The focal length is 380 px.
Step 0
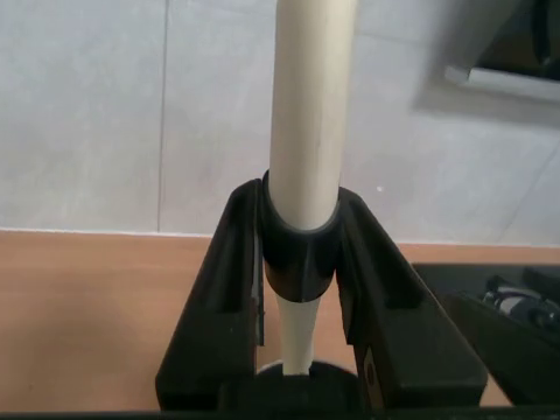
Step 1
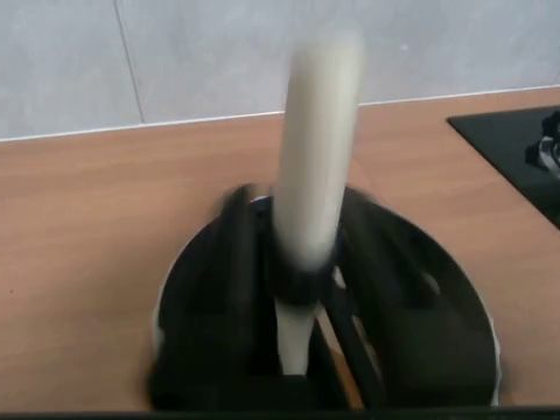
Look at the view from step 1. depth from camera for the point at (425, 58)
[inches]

about 27.7 inches

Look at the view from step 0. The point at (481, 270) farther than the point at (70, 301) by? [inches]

about 14.6 inches

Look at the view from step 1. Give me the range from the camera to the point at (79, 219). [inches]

about 17.9 inches

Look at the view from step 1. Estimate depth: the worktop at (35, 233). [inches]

about 17.0 inches

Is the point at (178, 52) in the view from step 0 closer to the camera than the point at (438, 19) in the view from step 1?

yes

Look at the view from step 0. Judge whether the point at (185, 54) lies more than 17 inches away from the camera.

yes

